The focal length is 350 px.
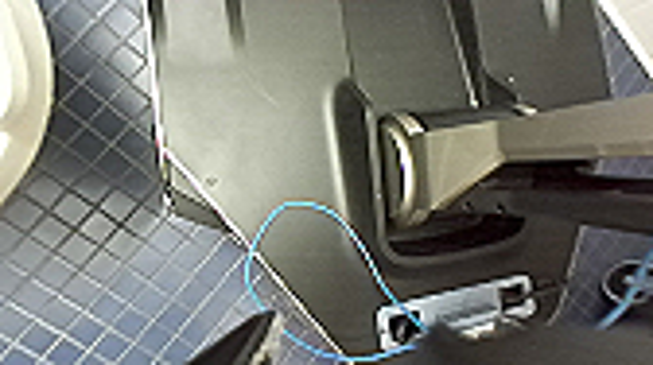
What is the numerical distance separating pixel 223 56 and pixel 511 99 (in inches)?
14.47

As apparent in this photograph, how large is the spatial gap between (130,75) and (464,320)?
67.1cm

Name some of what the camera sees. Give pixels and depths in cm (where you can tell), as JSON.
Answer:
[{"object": "rounded pivot", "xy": [402, 168], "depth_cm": 34.5}, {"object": "thin light-blue cable", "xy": [301, 203]}, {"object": "jointed grey bar", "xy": [546, 141], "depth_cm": 21.8}, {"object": "small silvery fitting", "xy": [456, 308], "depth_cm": 42.8}]

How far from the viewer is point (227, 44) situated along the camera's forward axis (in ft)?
1.276

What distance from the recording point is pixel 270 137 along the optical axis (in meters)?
0.391

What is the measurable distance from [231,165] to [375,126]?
16.1 cm

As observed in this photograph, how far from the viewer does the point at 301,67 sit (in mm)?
407

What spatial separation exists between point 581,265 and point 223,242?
935mm

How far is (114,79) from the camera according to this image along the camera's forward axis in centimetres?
62.7

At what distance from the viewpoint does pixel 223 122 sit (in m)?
0.381

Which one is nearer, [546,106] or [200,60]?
[200,60]

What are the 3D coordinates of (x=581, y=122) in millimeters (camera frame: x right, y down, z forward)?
(147, -40, 196)

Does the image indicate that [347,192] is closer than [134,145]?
Yes

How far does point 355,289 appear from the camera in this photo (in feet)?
1.320

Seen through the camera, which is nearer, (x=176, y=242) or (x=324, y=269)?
(x=324, y=269)

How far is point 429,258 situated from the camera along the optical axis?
0.399 metres

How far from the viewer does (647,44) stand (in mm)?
834

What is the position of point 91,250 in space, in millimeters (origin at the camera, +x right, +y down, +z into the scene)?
(-418, 106, 628)
